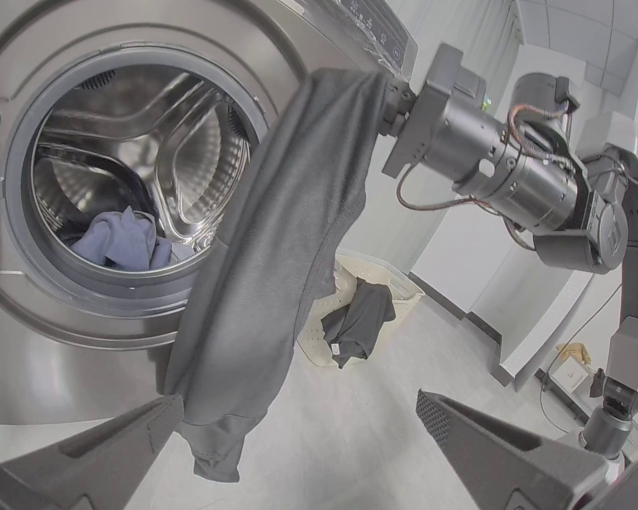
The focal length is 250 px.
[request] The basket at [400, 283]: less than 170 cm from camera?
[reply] Yes.
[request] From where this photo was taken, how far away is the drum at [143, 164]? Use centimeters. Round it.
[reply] Approximately 42 cm.
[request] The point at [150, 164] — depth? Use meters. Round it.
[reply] 0.43 m from the camera.
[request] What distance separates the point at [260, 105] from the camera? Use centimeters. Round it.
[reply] Its depth is about 25 cm.
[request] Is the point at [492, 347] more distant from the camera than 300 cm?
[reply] No.
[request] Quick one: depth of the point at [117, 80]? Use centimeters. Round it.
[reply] Estimated at 31 cm.
